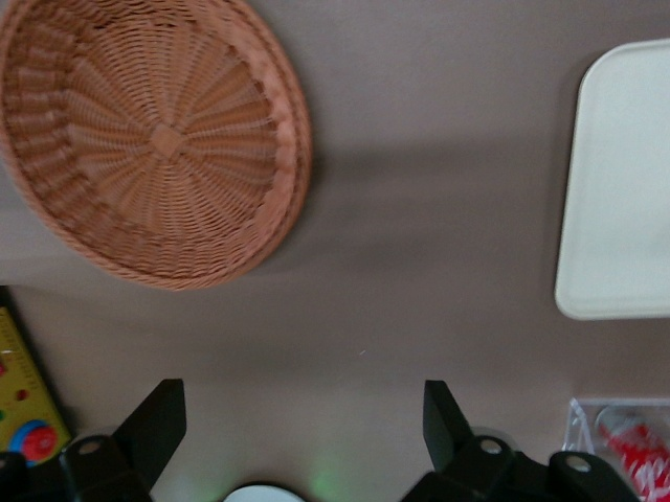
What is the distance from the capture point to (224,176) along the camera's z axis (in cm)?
40.9

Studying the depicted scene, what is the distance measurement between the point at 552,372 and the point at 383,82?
14.71 inches

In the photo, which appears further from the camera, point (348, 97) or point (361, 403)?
point (361, 403)

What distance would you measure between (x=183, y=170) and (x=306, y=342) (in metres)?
0.239

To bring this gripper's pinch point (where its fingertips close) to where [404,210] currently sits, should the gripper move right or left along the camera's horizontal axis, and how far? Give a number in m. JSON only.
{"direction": "right", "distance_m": 0.080}

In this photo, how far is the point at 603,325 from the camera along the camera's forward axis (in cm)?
43.8

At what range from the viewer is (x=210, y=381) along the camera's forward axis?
53.3 centimetres

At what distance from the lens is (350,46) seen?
35.9cm

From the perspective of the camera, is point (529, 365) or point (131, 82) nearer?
point (131, 82)

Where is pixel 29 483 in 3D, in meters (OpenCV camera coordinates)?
(-0.075, 0.055, 0.099)

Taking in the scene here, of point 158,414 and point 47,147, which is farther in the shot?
point 47,147

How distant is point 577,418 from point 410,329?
9.07 inches

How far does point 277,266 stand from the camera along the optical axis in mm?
454

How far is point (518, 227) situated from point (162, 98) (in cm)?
37.1

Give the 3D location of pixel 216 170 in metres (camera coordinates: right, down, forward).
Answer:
(-0.123, -0.086, 0.408)

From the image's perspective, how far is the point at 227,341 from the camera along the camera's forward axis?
0.504 meters

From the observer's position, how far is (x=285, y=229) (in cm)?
39.5

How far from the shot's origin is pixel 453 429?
0.115 meters

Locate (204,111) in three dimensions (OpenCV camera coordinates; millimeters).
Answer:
(-128, -139, 388)

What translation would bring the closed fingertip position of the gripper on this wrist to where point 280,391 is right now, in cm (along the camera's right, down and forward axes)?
(-6.3, 12.3, 36.2)

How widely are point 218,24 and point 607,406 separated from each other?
57.2 centimetres

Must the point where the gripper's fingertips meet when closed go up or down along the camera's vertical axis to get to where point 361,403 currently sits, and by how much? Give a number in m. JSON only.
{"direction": "down", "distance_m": 0.135}

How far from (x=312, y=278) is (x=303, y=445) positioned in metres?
0.258

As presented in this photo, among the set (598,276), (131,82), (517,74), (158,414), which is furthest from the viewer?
(598,276)

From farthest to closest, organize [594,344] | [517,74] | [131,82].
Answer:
[594,344] → [131,82] → [517,74]

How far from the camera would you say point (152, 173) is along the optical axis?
0.418 m

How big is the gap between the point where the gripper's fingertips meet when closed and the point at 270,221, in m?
0.255
